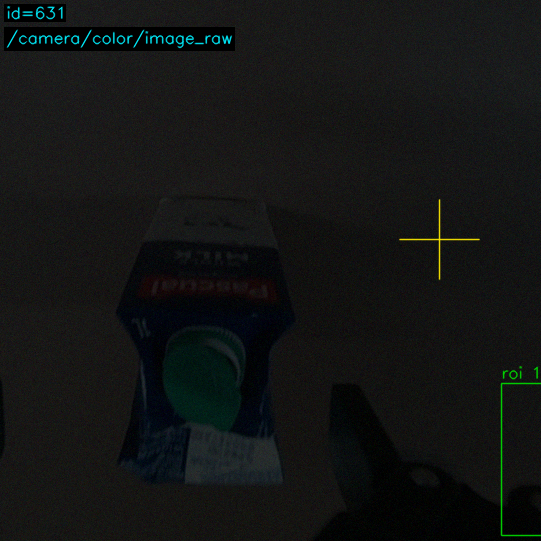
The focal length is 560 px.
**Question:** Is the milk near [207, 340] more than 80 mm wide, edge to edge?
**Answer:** nope

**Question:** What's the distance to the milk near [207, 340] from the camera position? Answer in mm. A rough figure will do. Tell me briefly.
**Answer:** The milk near [207, 340] is at a depth of 208 mm.

